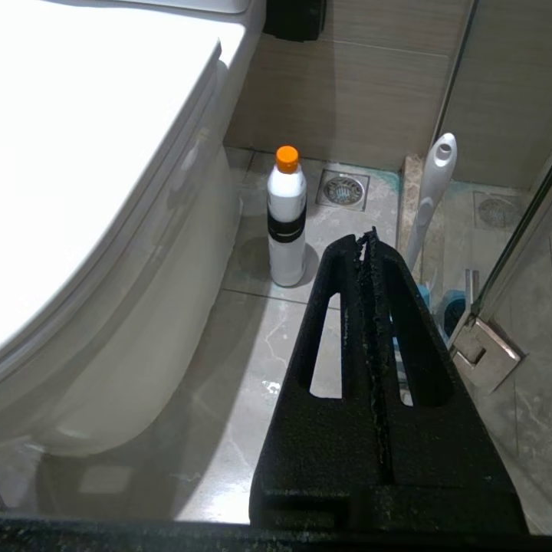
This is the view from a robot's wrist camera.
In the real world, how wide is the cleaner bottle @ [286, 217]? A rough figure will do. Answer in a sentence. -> A grasp on the cleaner bottle @ [286, 217] requires a jaw opening of about 6 cm.
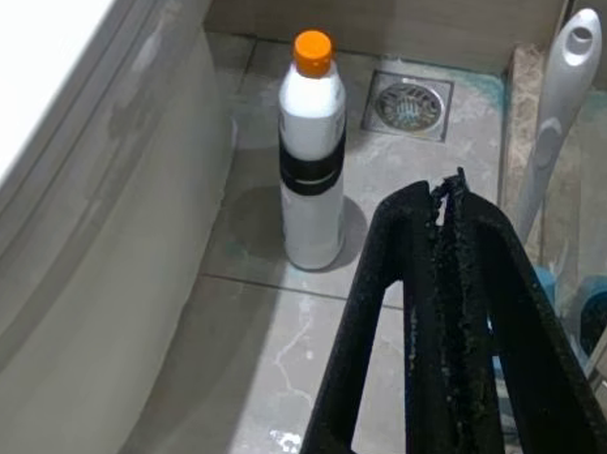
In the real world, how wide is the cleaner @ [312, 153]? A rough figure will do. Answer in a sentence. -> A grasp on the cleaner @ [312, 153] requires a jaw opening of about 6 cm.
